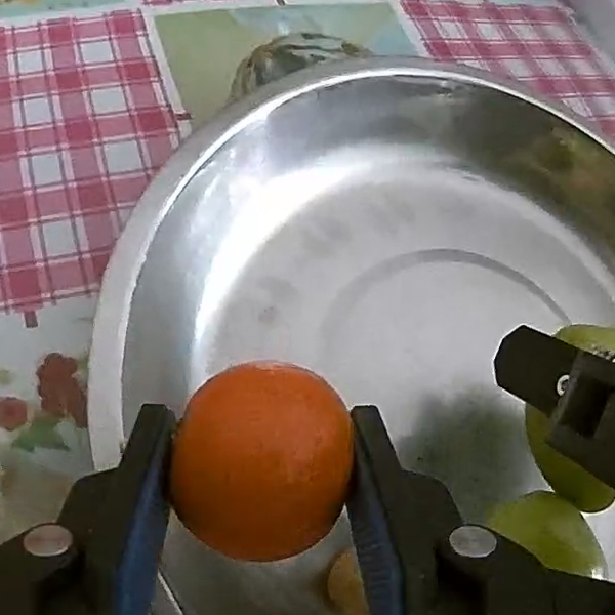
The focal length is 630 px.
(1) check: width of the tangerine at (265, 439) < 3 inches? Yes or no?
Solution: Yes.
(2) For the tangerine at (265, 439) and the steel bowl, which is farther from the camera? Reply in plain English.
Solution: As for the tangerine at (265, 439) and the steel bowl, the farther away is the steel bowl.
